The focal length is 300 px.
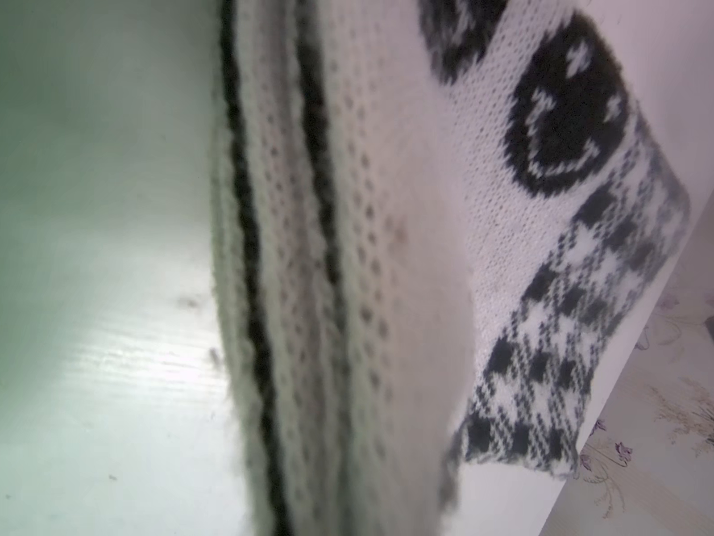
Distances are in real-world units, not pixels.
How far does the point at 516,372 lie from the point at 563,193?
0.393ft

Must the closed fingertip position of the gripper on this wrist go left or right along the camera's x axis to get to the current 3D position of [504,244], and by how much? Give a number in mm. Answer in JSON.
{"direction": "right", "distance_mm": 87}

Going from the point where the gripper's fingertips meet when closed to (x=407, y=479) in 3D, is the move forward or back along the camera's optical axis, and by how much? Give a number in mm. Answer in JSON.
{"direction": "back", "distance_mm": 30}

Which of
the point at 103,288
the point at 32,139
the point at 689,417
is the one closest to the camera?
the point at 32,139

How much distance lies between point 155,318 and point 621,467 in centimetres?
58.5

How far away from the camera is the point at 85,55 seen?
0.316 feet

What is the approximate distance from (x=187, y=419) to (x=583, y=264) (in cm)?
26.0

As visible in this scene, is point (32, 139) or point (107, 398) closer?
point (32, 139)

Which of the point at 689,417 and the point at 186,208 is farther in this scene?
the point at 689,417

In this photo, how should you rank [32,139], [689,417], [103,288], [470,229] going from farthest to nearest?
[689,417] → [470,229] → [103,288] → [32,139]

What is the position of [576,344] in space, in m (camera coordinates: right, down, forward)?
(0.174, 0.056, 0.244)

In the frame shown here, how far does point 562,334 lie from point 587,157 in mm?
123

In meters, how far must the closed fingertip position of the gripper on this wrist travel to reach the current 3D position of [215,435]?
0.097

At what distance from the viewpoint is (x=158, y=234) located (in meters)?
0.119

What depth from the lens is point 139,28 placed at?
0.330 ft

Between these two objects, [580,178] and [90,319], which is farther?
[580,178]

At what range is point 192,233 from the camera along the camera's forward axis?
0.125 meters

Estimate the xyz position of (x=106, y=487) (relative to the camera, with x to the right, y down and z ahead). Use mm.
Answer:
(-117, 96, 138)

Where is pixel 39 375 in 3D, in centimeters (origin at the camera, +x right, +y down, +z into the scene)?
(-12.5, 4.0, 11.4)

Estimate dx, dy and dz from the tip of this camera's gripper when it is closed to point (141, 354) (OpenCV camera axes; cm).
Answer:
(-9.1, -1.4, 3.3)

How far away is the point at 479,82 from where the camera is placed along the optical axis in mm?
137

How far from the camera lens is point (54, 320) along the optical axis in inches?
4.40

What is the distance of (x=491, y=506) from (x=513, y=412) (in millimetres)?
160

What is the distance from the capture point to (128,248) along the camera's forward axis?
0.381ft

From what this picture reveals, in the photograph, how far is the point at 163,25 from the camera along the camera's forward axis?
10.3cm

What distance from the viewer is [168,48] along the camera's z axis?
0.105 m

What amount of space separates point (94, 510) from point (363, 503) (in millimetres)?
157
